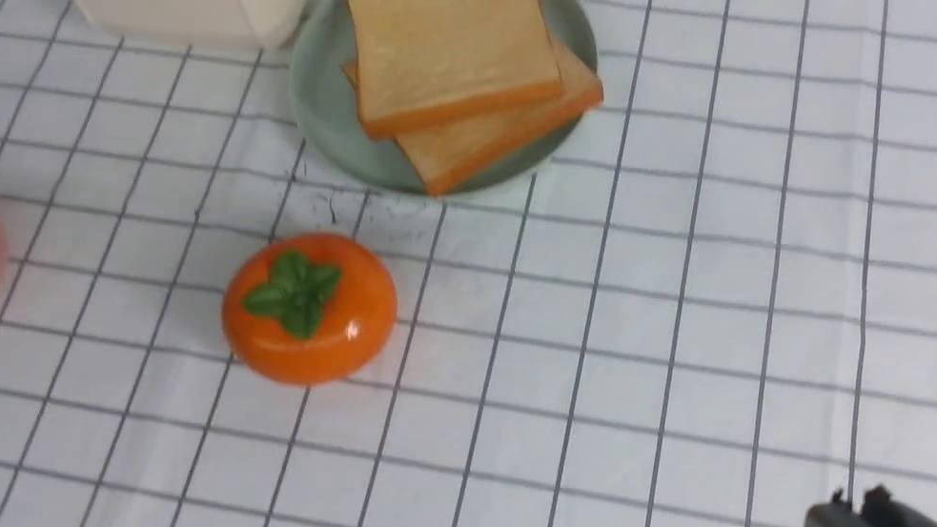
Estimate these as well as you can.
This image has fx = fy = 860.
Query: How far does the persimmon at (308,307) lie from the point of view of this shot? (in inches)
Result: I'd estimate 16.9 inches.
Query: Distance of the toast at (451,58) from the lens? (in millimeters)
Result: Around 488 millimeters.
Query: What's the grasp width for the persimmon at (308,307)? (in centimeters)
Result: Maybe 8.7 centimeters.
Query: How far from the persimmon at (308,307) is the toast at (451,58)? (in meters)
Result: ~0.169 meters
